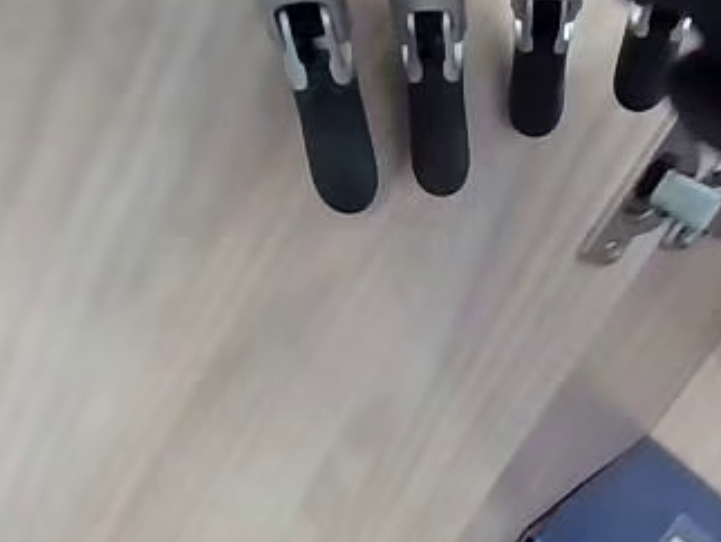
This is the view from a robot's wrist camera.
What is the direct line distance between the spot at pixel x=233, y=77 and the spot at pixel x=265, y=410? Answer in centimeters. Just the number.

10.7

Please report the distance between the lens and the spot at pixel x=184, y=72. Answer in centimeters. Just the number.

13.3

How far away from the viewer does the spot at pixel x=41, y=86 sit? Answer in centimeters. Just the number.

12.1

